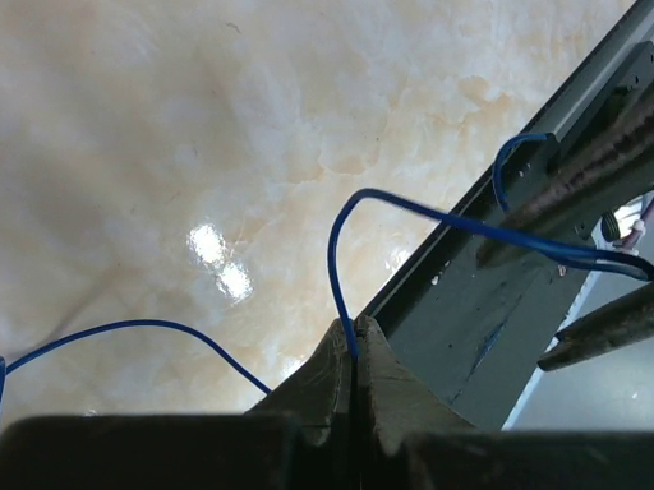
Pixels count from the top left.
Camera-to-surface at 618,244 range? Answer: Roughly 15.6 inches
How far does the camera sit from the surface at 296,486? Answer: Roughly 1.5 inches
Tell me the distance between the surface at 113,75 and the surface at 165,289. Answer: Roughly 2.6 inches
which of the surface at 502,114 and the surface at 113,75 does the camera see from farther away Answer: The surface at 502,114
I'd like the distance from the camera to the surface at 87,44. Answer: Roughly 5.9 inches
